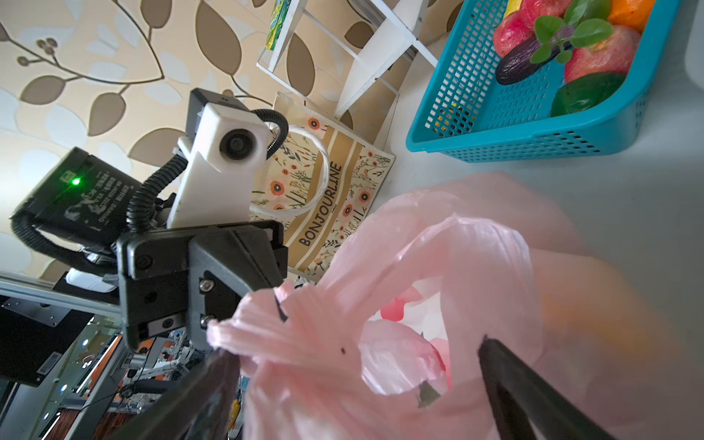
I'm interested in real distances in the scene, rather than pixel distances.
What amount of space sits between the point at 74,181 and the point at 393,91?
751 millimetres

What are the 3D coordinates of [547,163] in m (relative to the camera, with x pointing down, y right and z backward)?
(-0.057, 0.226, -0.300)

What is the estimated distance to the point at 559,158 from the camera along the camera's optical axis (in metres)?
0.290

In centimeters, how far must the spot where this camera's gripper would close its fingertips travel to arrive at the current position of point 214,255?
9.8

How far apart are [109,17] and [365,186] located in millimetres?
667

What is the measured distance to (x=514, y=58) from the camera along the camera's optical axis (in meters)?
0.356

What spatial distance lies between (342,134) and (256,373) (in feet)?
1.837

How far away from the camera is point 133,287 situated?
140mm

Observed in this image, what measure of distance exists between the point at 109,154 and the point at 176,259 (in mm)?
680

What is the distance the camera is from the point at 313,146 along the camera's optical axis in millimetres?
566

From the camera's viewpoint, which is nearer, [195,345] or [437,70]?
[195,345]

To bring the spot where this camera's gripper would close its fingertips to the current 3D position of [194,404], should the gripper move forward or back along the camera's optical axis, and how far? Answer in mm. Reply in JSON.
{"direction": "back", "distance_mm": 20}

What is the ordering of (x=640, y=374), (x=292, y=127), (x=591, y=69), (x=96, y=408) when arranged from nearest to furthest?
(x=640, y=374) < (x=591, y=69) < (x=292, y=127) < (x=96, y=408)

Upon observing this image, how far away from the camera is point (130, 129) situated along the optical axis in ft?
1.950

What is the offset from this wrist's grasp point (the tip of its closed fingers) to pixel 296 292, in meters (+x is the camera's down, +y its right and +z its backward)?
(-0.020, -0.025, -0.007)

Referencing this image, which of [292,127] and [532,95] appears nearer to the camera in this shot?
[532,95]

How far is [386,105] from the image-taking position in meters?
0.783

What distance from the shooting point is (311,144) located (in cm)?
56.3

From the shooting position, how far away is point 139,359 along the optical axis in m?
0.794

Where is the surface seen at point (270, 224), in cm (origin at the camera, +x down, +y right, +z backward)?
(0.8, -7.5, -20.5)

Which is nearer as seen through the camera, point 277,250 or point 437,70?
point 277,250

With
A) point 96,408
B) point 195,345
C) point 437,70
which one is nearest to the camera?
point 195,345

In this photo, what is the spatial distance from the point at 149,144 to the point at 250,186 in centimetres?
64.6

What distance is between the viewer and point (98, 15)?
53.5 cm

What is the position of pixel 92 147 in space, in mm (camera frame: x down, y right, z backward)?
(-143, -624, -572)

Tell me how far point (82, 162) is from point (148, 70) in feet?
1.982

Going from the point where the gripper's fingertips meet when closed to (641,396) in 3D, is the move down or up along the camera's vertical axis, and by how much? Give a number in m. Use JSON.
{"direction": "down", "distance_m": 0.071}
